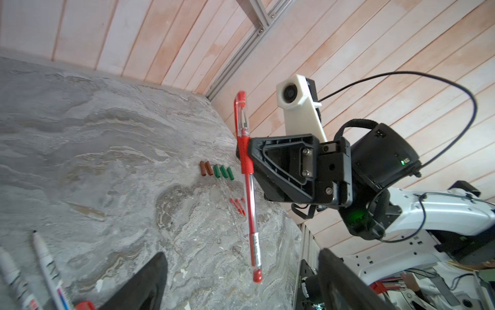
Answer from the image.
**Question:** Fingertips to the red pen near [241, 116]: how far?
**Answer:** about 10.0 centimetres

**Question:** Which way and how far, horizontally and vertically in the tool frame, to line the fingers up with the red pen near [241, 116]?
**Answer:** 0.2 centimetres left / 5.0 centimetres up

